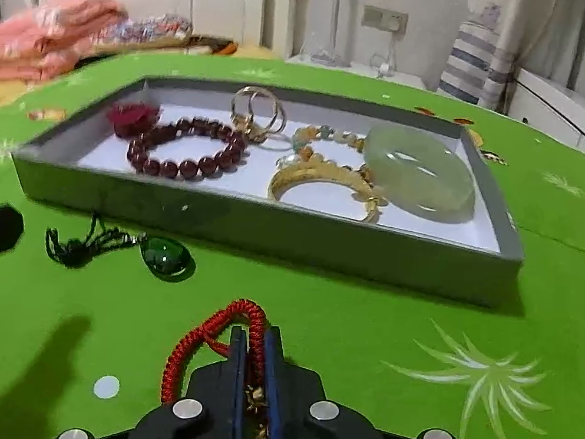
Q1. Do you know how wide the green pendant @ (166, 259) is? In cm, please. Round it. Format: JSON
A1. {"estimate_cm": 2}

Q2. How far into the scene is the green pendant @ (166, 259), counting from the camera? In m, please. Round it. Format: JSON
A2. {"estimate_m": 0.16}

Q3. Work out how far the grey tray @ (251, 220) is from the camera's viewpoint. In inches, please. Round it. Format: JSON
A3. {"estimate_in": 6}

